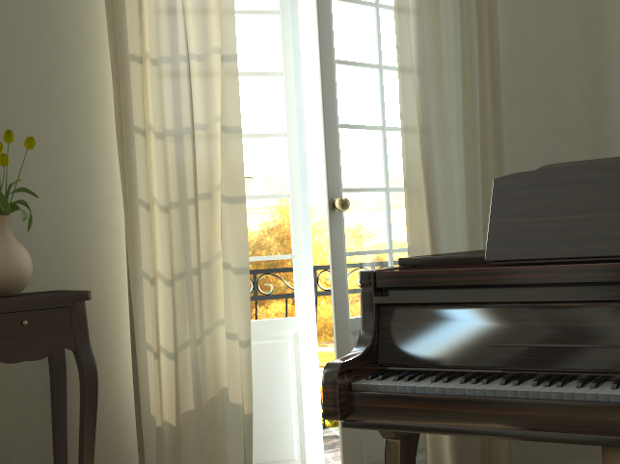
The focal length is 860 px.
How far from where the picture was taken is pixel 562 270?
2261mm

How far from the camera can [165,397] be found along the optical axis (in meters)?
3.42

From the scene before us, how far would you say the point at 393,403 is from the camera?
2.30 metres

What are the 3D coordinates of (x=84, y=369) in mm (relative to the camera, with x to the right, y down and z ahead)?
(-829, 506, 3153)

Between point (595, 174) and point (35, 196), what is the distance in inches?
87.7

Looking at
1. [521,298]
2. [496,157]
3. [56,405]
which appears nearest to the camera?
[521,298]

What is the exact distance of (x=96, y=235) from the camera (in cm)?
356

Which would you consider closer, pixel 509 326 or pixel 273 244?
pixel 509 326

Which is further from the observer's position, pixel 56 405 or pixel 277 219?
pixel 277 219

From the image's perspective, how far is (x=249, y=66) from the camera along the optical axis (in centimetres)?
405

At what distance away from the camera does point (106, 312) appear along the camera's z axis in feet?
11.7

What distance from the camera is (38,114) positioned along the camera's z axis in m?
3.52

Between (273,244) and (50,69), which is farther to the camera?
(273,244)

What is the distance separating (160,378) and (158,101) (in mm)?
1103

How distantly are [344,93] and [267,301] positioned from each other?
1.03 meters

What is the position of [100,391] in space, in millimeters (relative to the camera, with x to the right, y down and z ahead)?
(-867, 662, 3549)

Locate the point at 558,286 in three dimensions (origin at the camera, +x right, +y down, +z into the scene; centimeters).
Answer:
(68, 15, 231)

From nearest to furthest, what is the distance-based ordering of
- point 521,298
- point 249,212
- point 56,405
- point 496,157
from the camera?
point 521,298 → point 56,405 → point 496,157 → point 249,212

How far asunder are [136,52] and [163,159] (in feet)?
1.45

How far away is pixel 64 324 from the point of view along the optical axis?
314 centimetres

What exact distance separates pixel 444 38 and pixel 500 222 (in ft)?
5.07

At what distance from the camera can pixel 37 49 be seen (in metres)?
3.53

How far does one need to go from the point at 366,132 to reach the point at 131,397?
1.58 m
